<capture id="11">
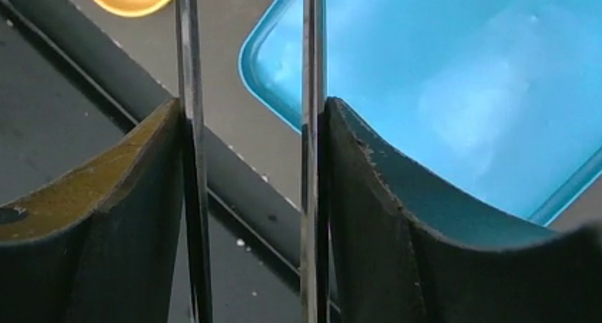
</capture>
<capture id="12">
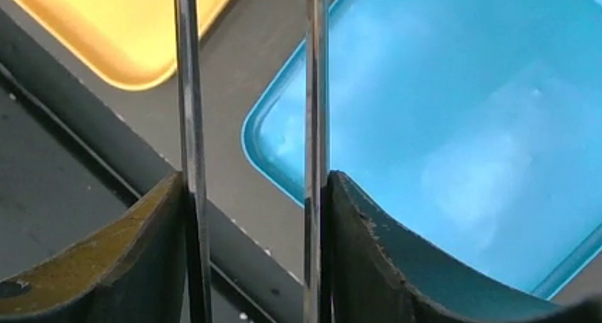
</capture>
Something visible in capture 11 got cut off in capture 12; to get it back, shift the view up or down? down
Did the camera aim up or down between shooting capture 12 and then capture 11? down
